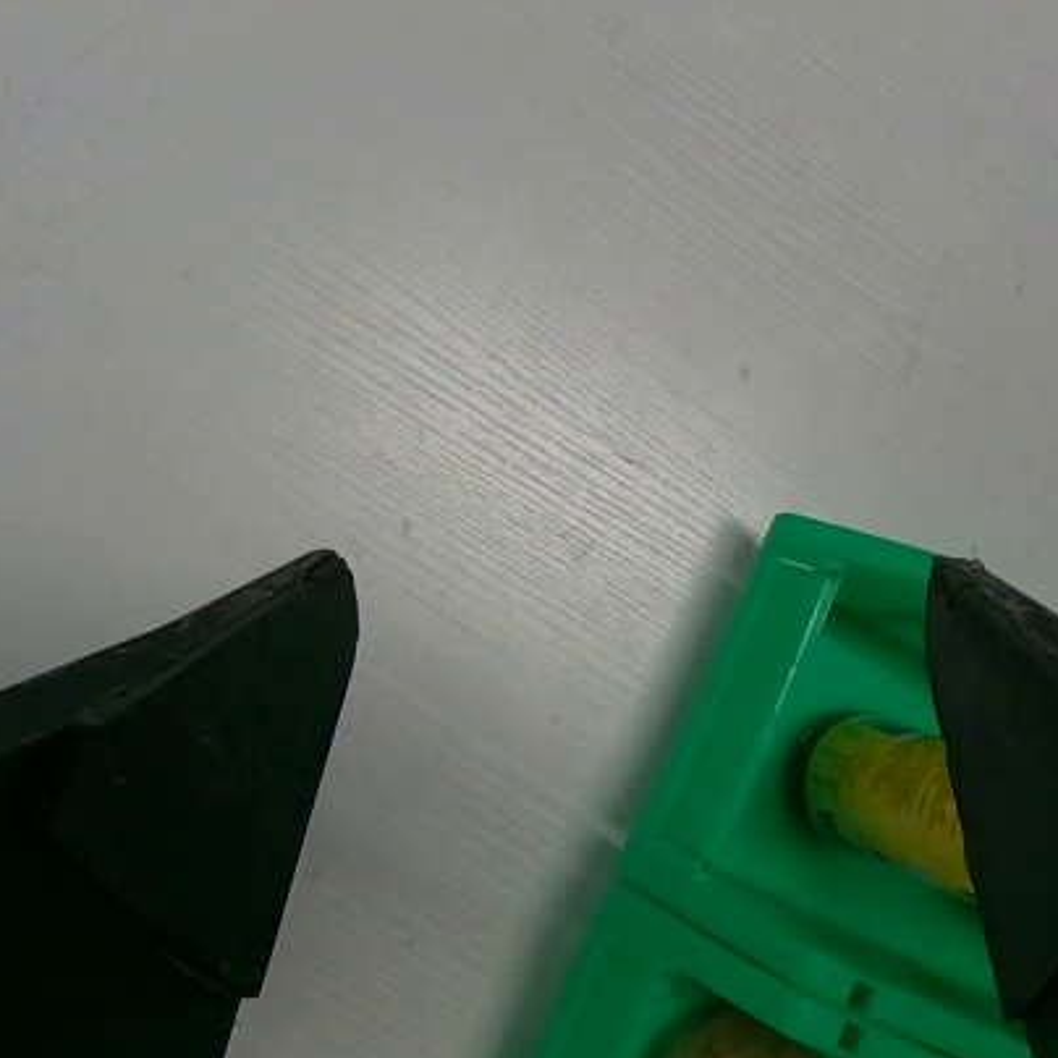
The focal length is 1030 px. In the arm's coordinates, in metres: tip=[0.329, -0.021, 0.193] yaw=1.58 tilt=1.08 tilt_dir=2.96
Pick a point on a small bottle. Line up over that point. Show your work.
Small bottle: at (875, 779)
Where the gripper would land: (457, 604)
Error right in the picture ≈ 0.115 m
Error up in the picture ≈ -0.050 m
Picture right, in the arm's axes = (cos(yaw), sin(yaw)) = (cos(1.58), sin(1.58)) = (-0.009, 1.000)
Picture up, in the arm's axes = (-sin(yaw), cos(yaw)) = (-1.000, -0.009)
Move = error right · picture right + error up · picture up = 0.115 · (-0.009, 1.000) + (-0.050) · (-1.000, -0.009) = (0.049, 0.115) m
Target = tip + move = (0.329, -0.021) + (0.049, 0.115) = (0.378, 0.094) m
Length of the move = √(0.049² + 0.115²) = 0.125 m
Already lined up (within 0.02 m)? 0.125 ≥ 0.02, so no
